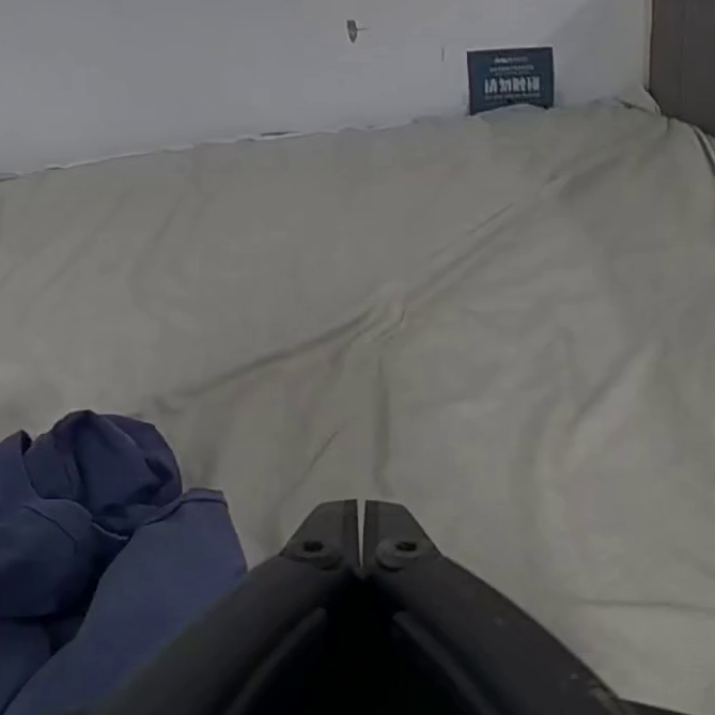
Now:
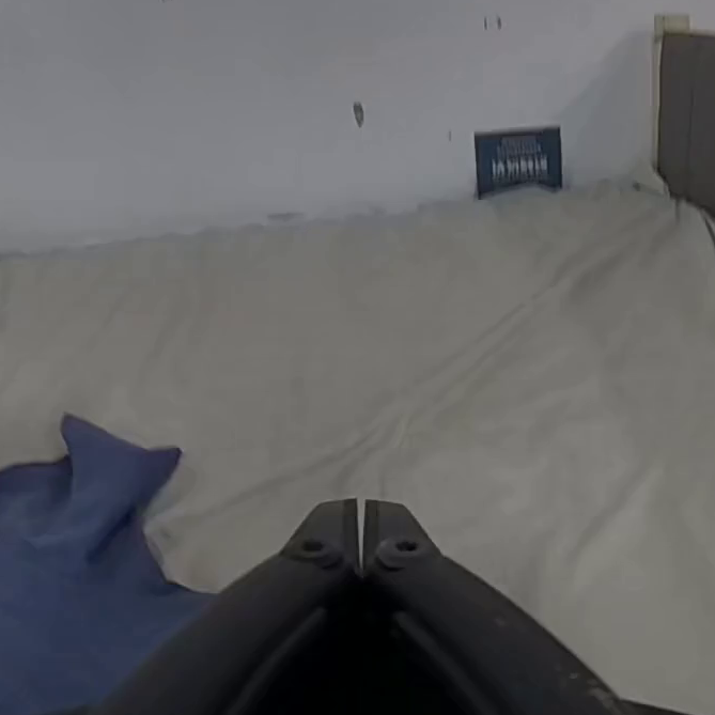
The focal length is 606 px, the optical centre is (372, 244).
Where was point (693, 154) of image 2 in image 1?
[684, 72]
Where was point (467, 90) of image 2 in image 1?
[459, 9]
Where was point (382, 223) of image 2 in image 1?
[375, 136]
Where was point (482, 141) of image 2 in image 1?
[474, 59]
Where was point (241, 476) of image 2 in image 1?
[238, 355]
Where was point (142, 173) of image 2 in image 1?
[135, 92]
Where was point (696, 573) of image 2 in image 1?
[695, 443]
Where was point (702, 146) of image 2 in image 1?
[694, 65]
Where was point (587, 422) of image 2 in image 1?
[581, 304]
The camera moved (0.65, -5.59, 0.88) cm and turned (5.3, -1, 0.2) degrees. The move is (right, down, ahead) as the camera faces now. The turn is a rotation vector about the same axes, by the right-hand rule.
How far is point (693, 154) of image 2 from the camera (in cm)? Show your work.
In image 1: (684, 72)
Lens distortion: too large to triangulate
Estimated depth: about 92.0 cm
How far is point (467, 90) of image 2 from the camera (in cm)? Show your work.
In image 1: (459, 9)
Lens distortion: too large to triangulate
Estimated depth: about 114.1 cm
